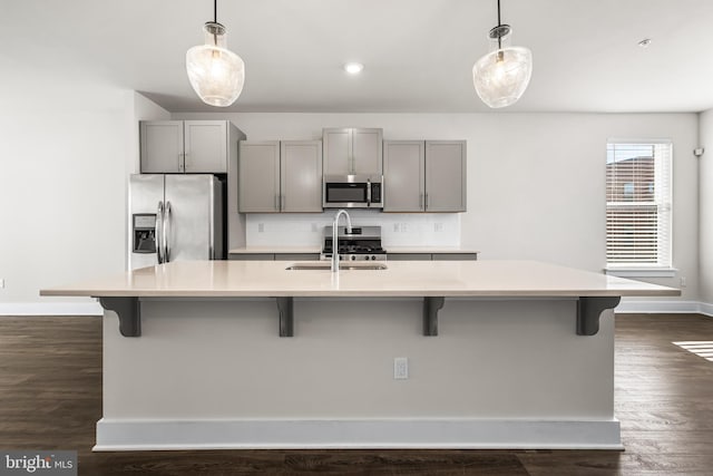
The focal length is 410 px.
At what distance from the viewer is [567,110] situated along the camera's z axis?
496 cm

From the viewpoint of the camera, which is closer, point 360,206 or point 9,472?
point 9,472

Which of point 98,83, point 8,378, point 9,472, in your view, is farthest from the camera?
point 98,83

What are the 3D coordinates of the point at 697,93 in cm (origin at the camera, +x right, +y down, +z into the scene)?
(364, -154, 436)

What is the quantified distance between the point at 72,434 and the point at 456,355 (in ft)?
6.84

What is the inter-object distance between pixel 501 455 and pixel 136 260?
3586 mm

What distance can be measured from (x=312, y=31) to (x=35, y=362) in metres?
3.45

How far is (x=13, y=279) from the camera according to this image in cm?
514

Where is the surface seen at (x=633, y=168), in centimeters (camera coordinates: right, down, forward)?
(349, -87, 516)

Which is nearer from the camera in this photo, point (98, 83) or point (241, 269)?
point (241, 269)

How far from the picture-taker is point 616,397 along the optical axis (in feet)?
8.70

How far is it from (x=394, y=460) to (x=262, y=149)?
3526mm

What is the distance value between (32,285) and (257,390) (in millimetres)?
4719

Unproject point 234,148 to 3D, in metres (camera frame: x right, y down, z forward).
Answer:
(-1.34, -0.98, 4.49)

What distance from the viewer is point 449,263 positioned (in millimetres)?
2590

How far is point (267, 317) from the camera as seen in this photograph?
81.4 inches

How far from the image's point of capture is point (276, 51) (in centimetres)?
331

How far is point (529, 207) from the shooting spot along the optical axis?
5.09 metres

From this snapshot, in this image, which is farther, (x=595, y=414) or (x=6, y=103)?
(x=6, y=103)

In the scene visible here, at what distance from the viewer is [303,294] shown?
1655mm

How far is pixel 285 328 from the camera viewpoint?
2.02m

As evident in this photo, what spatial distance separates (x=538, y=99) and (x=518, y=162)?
31.4 inches

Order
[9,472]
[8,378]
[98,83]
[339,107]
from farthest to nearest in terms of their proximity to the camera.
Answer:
[339,107], [98,83], [8,378], [9,472]
